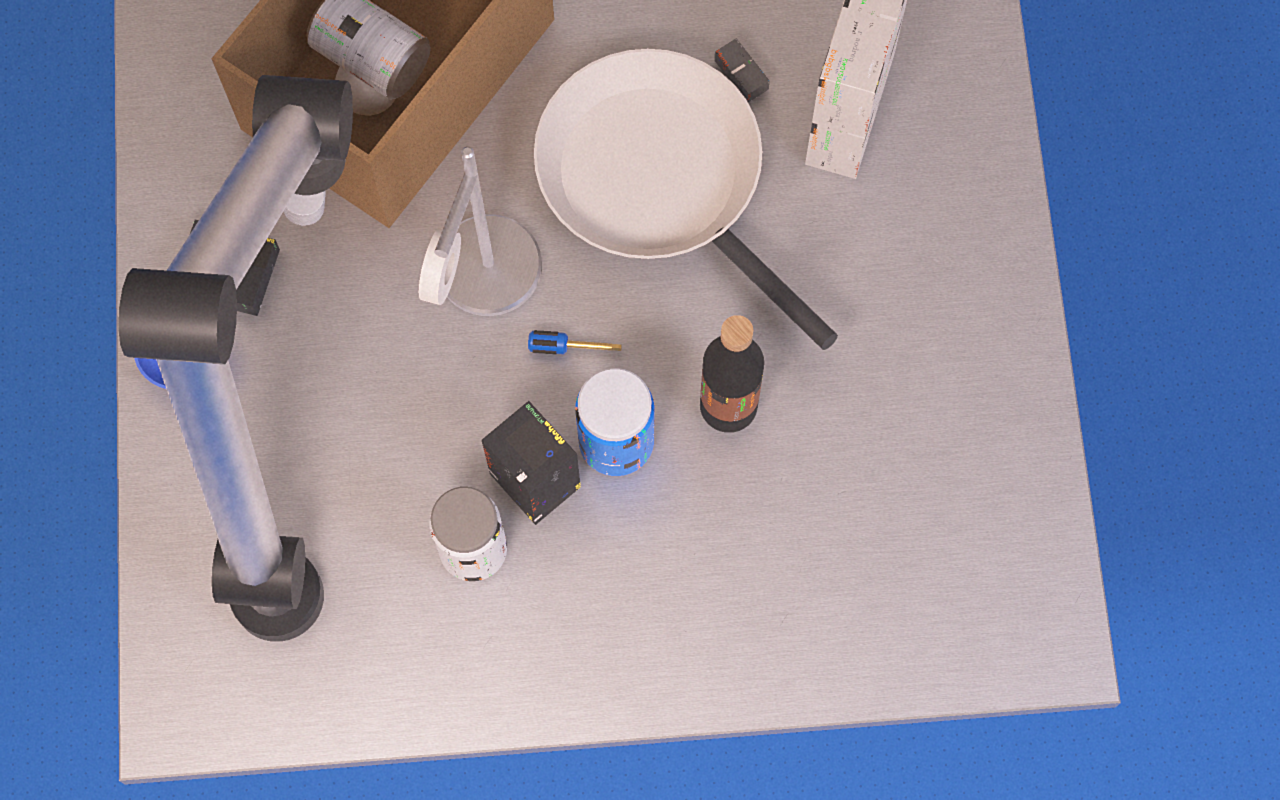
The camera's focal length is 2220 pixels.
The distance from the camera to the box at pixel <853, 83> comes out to 2.17 m.
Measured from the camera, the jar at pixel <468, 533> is 2.12 m away.
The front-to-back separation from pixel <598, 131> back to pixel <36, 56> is 0.96 m.
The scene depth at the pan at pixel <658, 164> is 2.37 m.
